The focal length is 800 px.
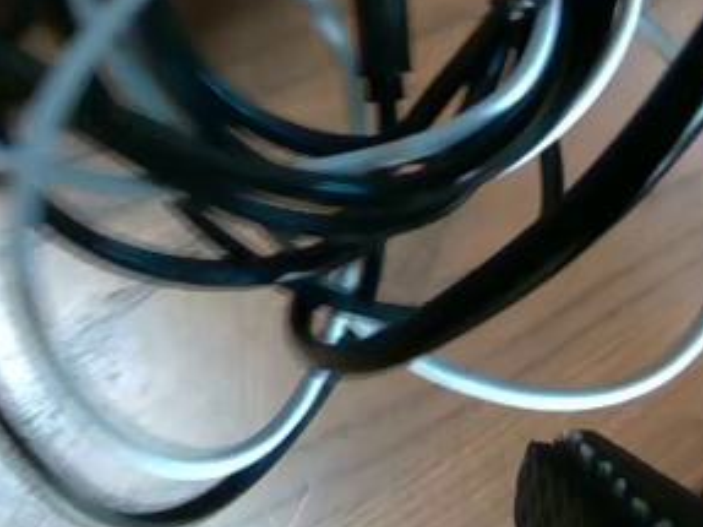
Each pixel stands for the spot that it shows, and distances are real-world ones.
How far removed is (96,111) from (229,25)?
0.171 ft

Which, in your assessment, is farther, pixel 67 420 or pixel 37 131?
pixel 67 420

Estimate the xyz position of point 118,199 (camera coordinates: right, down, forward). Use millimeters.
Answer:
(-43, -12, 144)

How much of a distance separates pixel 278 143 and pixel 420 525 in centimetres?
14.7

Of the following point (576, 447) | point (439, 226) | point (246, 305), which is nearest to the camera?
point (576, 447)

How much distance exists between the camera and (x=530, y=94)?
0.376ft

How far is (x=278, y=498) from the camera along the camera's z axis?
195 millimetres

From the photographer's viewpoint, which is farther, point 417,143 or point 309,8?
point 309,8

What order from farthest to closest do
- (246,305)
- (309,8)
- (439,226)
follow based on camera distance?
(439,226)
(246,305)
(309,8)

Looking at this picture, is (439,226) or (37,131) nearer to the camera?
(37,131)

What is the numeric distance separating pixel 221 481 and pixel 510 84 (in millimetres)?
113

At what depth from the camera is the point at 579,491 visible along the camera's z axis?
0.10m

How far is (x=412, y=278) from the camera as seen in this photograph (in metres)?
0.19

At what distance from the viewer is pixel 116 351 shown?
0.16 m

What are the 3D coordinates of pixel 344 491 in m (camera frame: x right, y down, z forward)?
(-0.003, 0.057, 0.207)

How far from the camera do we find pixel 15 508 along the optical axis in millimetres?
156

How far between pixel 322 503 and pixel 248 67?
0.11 meters

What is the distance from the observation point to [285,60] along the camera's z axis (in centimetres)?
15.3

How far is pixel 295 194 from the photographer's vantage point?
4.08 inches

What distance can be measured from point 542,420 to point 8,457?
5.94 inches

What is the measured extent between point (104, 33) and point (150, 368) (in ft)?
0.27

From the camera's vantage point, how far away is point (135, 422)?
0.16 metres

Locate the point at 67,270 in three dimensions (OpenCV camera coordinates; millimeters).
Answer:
(-53, 2, 143)
